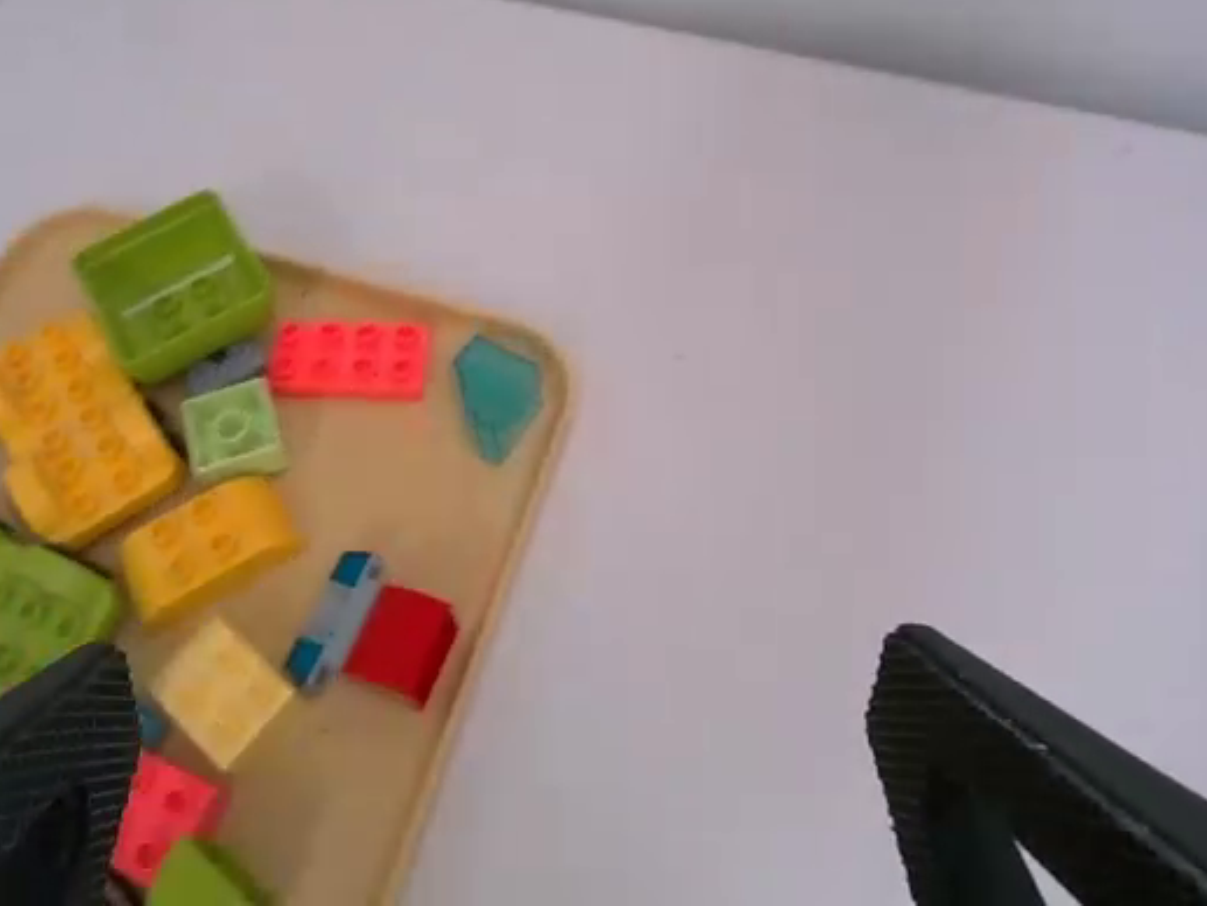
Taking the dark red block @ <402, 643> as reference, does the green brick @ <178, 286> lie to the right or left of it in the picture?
left
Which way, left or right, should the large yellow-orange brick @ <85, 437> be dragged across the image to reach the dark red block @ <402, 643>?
right
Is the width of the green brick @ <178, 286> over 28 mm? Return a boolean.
True
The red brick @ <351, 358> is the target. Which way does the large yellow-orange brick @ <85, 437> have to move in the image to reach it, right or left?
right
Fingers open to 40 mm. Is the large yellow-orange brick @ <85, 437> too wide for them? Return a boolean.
True
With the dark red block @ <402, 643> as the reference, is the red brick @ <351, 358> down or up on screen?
up
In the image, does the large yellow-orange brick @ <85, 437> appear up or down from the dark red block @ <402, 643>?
up
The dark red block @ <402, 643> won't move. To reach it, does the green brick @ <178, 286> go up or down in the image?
down
